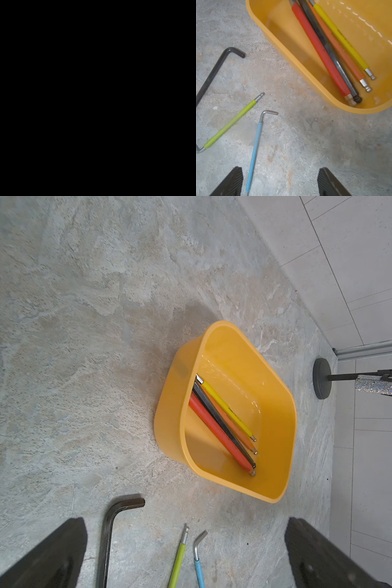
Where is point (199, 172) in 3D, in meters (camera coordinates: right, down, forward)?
(-0.177, 0.130, 0.207)

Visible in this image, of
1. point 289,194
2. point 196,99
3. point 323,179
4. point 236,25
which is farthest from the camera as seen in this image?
point 236,25

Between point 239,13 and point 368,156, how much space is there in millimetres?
347

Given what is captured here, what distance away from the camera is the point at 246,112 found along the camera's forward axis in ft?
0.721

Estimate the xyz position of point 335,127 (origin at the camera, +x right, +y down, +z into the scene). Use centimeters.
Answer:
(6.6, 4.6, 20.9)

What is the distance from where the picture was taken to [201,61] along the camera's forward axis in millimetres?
242

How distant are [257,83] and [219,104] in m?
0.084

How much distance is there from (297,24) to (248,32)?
10.1 centimetres

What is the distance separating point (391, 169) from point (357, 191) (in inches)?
2.37

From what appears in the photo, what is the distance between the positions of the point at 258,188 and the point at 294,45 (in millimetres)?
244

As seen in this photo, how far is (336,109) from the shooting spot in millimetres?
214

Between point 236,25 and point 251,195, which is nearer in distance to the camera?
point 251,195

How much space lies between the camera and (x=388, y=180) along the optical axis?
7.68 inches

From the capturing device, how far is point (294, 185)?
7.78 inches

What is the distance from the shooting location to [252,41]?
24.3 cm

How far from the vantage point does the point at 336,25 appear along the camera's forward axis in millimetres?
234

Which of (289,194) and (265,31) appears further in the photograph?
(289,194)

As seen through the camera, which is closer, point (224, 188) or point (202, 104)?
point (224, 188)

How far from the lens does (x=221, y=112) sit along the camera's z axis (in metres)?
0.222

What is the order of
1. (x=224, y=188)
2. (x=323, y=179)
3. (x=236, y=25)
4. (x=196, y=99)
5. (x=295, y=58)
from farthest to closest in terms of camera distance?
1. (x=236, y=25)
2. (x=196, y=99)
3. (x=295, y=58)
4. (x=323, y=179)
5. (x=224, y=188)

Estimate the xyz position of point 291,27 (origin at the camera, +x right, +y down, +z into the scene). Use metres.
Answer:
(-0.005, -0.127, 0.239)

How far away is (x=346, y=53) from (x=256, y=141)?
20.7 cm

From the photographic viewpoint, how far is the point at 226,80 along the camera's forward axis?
0.232 m
